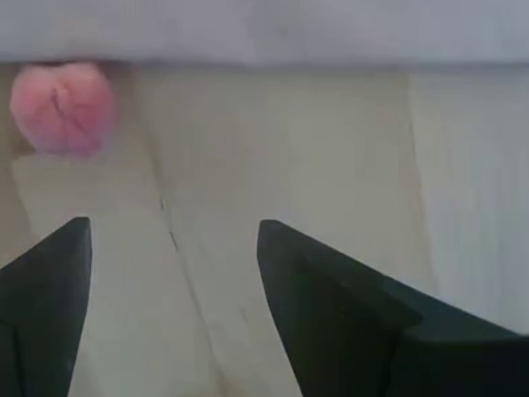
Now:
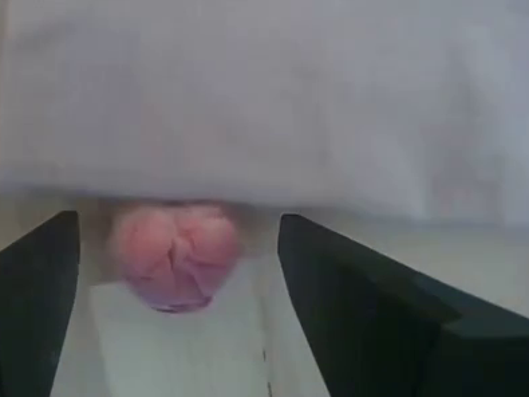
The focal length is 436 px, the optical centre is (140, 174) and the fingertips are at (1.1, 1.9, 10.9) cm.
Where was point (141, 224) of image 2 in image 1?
[30, 82]
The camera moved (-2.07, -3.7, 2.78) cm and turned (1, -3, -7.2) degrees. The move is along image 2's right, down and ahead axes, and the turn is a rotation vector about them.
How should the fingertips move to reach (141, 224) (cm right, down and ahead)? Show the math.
Match in image 1: (30, 82)
Lens distortion: small
Corrected for the turn = (30, 82) rotated by (-1, 3, 7.2) degrees = (66, 79)
Shift in y = 79 − 224 = -145 px
Pixels from centre = 79 − 174 = -95 px
Depth = (focal length × move down − pixels from centre × move ahead) ÷ shift = (436 × (-3.7) − (-95) × 2.78) ÷ (-145) = (-1613.2 − (-264.1)) ÷ (-145) = -1349.1 ÷ (-145) = 9.3 cm
Right of the camera = (x − centre x) × depth ÷ focal length = (141 − 140) × 9.3 ÷ 436 = 0.0 cm
Down from the camera = (y − centre y) × depth ÷ focal length = (224 − 174) × 9.3 ÷ 436 = 1.1 cm
Offset = (right, down, depth) − fingertips = (0.0, 1.1, 9.3) − (1.1, 1.9, 10.9) = (-1.1, -0.8, -1.6) cm
Would closing now pinch that exact spot? maybe
